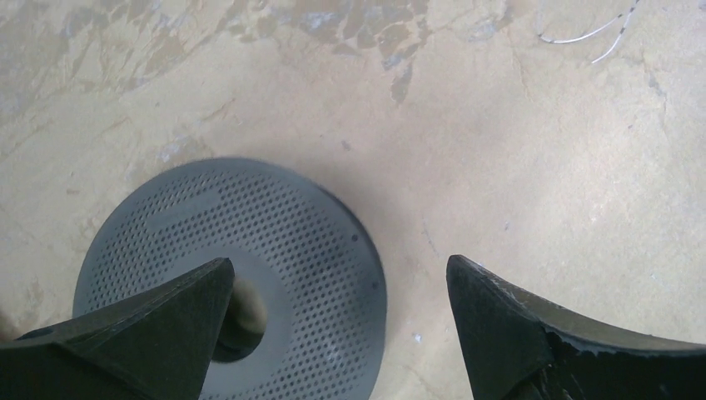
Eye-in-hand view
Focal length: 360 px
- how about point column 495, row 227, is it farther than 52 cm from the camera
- No
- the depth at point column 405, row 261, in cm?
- Roughly 27.5 cm.
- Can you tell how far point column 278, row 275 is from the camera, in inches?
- It's about 8.5 in away.
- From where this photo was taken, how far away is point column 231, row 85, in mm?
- Close to 297 mm.
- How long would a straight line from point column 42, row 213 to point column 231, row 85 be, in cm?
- Best guess: 19.9 cm.
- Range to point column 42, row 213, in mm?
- About 306 mm.
